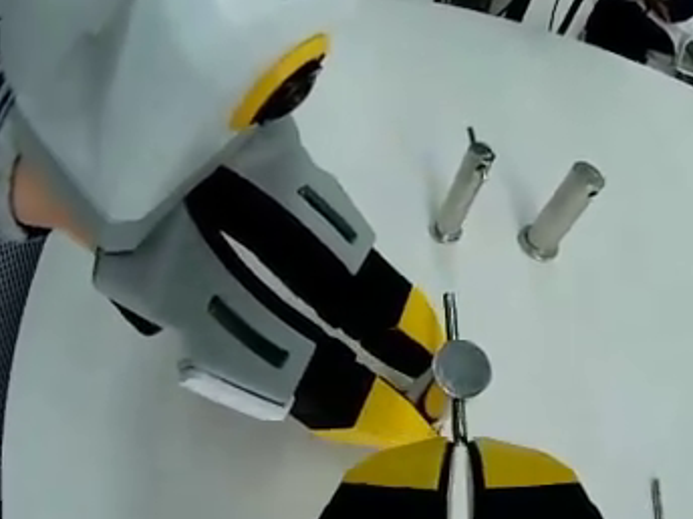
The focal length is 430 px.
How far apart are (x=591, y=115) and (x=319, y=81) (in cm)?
25.7

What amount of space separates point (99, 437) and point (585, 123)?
1.398 feet

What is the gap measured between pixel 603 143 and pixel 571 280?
17.6 centimetres

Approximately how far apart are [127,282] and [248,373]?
0.039 m

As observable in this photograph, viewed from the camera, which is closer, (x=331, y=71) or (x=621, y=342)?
(x=621, y=342)

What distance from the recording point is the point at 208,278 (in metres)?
0.109

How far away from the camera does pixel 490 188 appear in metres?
0.263

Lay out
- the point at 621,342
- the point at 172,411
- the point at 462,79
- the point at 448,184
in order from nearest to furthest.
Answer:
the point at 172,411, the point at 621,342, the point at 448,184, the point at 462,79

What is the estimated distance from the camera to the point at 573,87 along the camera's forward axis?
37.2 centimetres

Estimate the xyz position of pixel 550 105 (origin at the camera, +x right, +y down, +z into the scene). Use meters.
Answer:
(0.182, -0.143, 0.340)

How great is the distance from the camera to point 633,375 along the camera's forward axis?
194 millimetres

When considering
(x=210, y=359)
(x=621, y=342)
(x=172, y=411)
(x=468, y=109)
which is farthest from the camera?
(x=468, y=109)

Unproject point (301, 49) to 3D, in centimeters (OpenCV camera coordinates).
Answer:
(-1.0, -3.8, 7.2)

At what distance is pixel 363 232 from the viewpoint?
15.2 centimetres

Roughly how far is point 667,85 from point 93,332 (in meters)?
0.711

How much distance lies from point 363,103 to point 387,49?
3.76 inches

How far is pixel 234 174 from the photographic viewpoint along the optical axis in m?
0.124

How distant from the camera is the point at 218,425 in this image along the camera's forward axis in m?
0.166

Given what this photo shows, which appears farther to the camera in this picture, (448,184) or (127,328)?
(448,184)

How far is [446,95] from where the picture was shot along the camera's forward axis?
1.046ft

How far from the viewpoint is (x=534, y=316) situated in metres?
0.211

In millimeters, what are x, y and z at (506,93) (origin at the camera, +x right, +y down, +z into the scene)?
(136, -148, 337)

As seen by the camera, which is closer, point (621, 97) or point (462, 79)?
point (462, 79)
